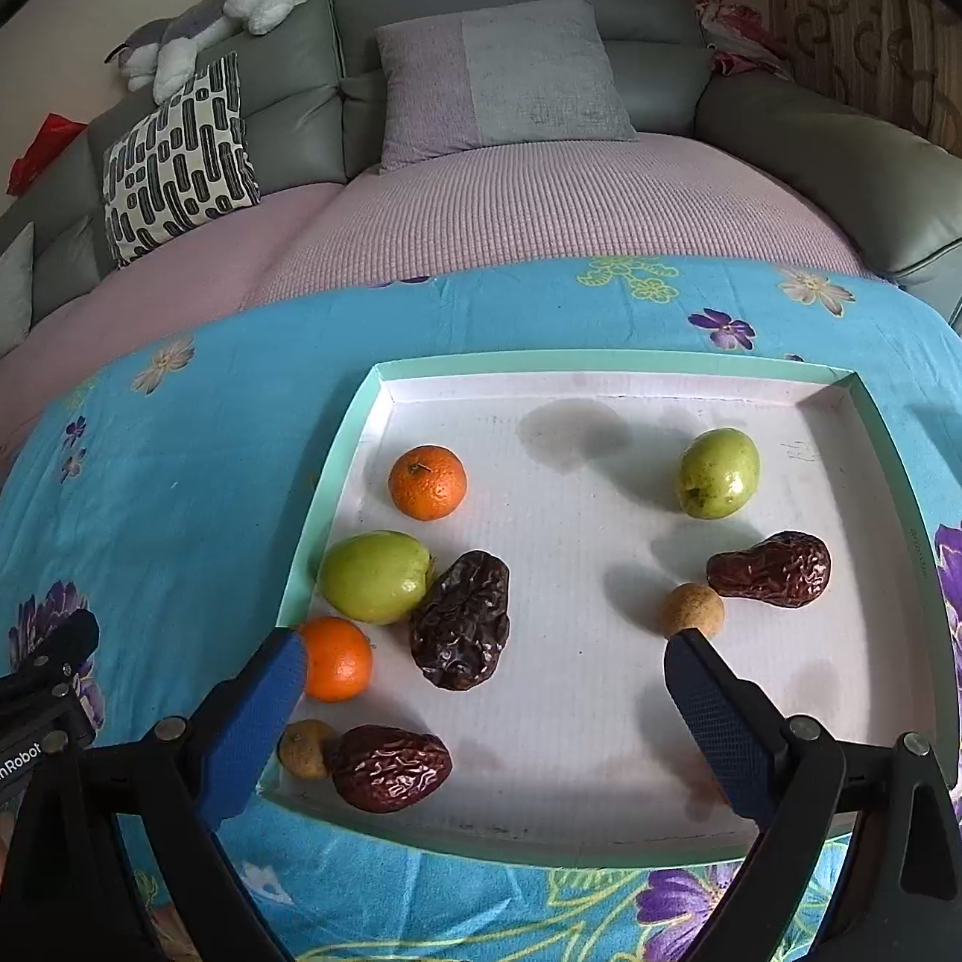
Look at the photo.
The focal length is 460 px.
> Can you estimate how wide the orange seen at <429, 482> actually is? Use a full sentence.
The true width of the orange seen at <429, 482> is 0.035 metres.
> Between the orange seen at <429, 482> and the blue flowered cloth seen at <156, 499>, what's the distance? Use a full sentence.
Measured in 3D, the distance from the orange seen at <429, 482> to the blue flowered cloth seen at <156, 499> is 0.224 metres.
> Looking at the picture, what's the actual width of the wrinkled brown date seen at <457, 624>? Use a full sentence.
To grasp the wrinkled brown date seen at <457, 624>, the gripper must open about 0.037 metres.
> What's the straight distance from the wrinkled brown date seen at <457, 624> over to the tray seen at <578, 761>? Use a full sentence.
A straight line from the wrinkled brown date seen at <457, 624> to the tray seen at <578, 761> would be 0.073 metres long.
